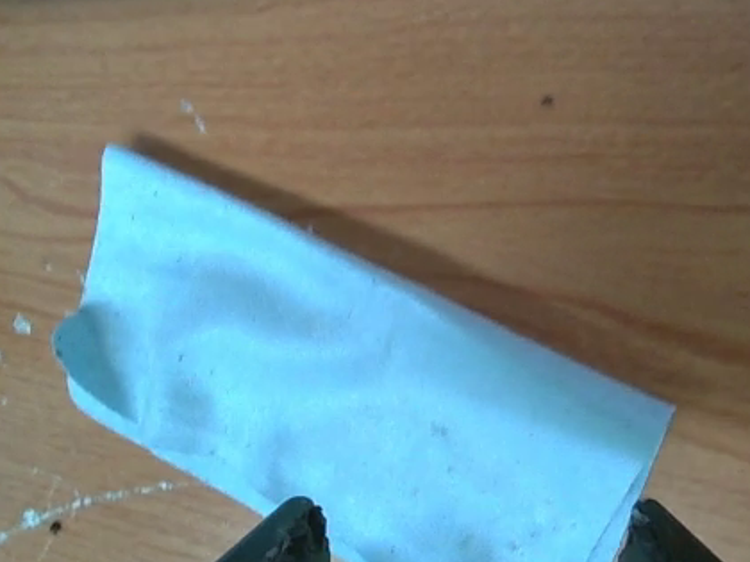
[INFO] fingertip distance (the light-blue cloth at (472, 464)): 5.0 centimeters
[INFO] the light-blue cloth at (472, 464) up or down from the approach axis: down
